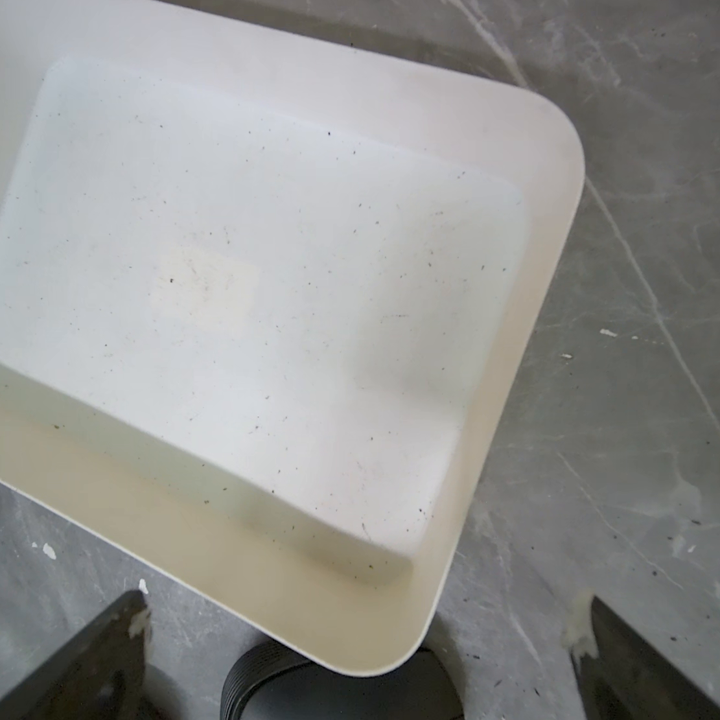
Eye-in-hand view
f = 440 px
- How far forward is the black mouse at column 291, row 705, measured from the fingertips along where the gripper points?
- Approx. 31mm.
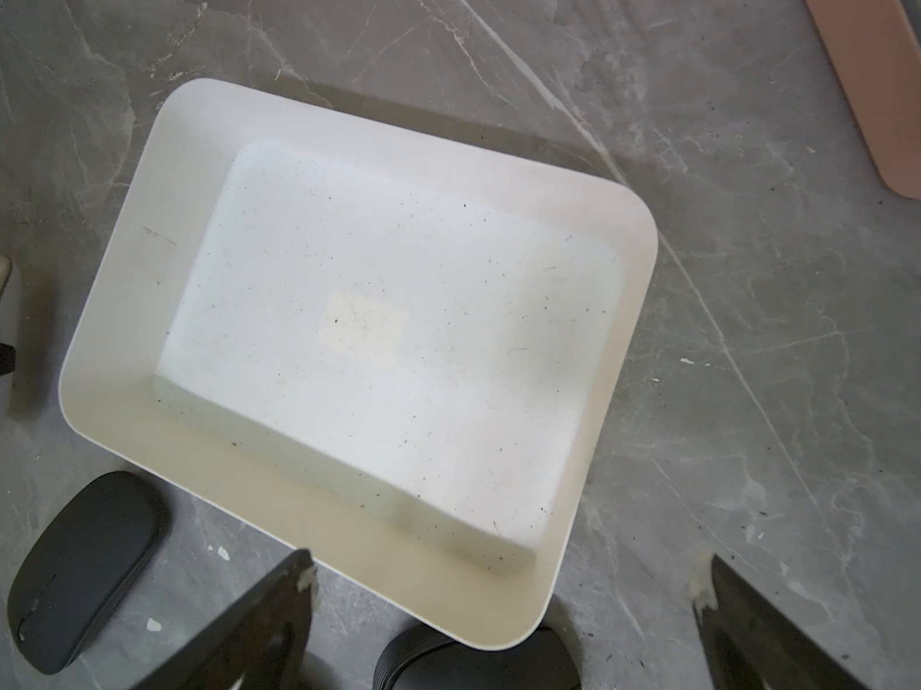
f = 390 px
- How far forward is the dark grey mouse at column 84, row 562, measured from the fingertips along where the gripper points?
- Approx. 86mm.
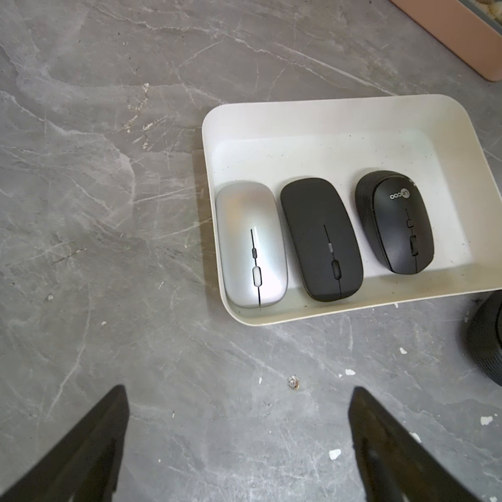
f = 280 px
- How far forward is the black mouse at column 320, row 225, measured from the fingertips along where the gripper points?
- Approx. 170mm.
